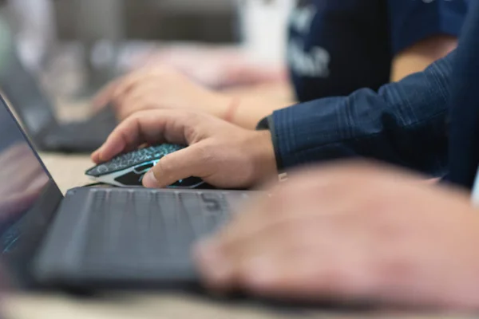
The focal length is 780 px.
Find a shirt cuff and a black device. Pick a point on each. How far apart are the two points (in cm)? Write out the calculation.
Shirt cuff: at (271, 129), depth: about 76.2 cm
Black device: at (138, 168), depth: about 74.5 cm
Offset in the image plane: about 13.4 cm
Depth offset = 76.2 - 74.5 = 1.7 cm
Total distance = sqrt(offset in the image plane^2 + depth offset^2) = sqrt(13.4^2 + 1.7^2) = 13.5 cm
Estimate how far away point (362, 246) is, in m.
0.515
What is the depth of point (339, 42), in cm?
104.5
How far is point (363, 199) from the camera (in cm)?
53.6
